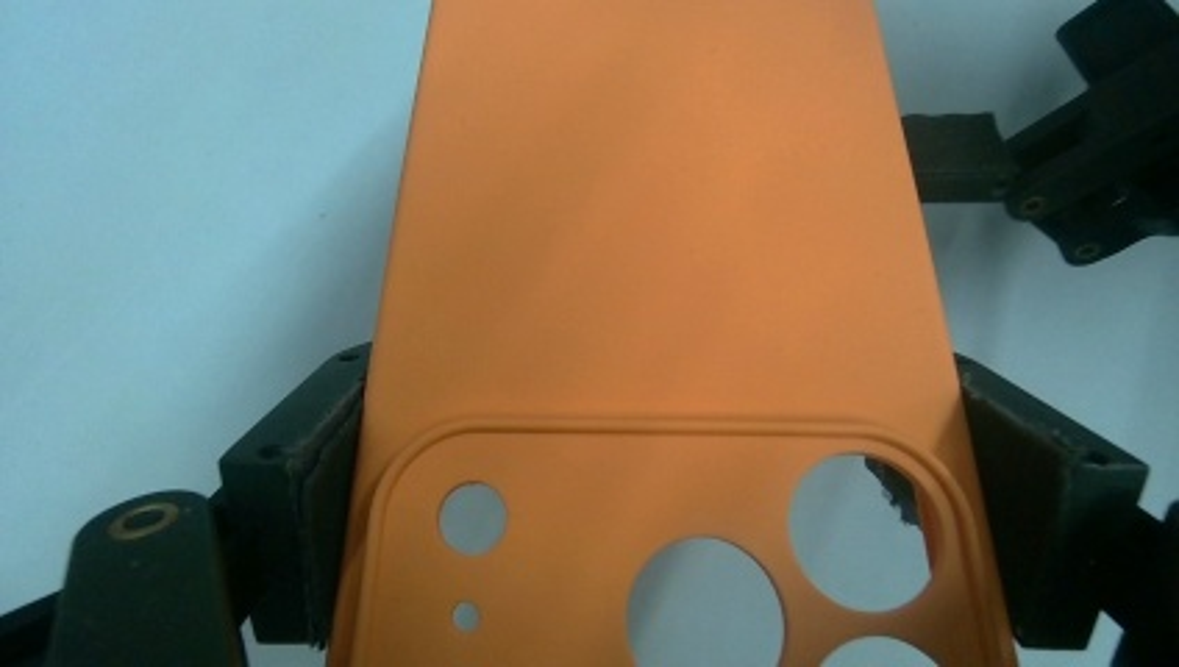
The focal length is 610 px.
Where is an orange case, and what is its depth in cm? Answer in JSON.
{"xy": [660, 334], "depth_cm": 7.2}
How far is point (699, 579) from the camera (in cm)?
15.2
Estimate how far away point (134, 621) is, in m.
0.047
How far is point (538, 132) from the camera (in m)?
0.082
